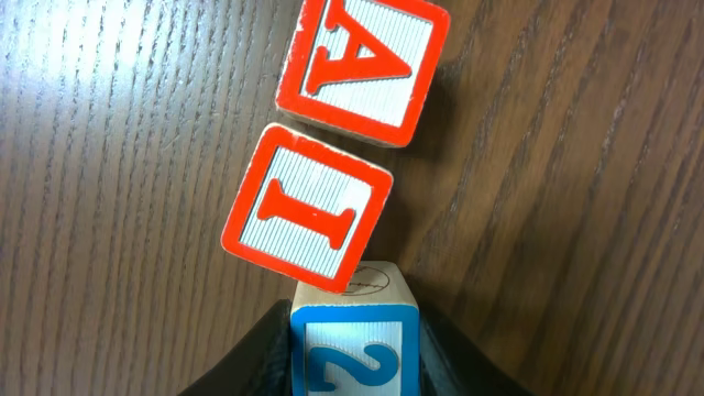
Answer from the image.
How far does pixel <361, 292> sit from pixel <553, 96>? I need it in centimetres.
approximately 8.2 cm

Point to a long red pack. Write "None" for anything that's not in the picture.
None

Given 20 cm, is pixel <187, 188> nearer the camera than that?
yep

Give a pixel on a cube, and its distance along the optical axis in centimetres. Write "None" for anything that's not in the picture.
<363, 66>, 7.3 cm

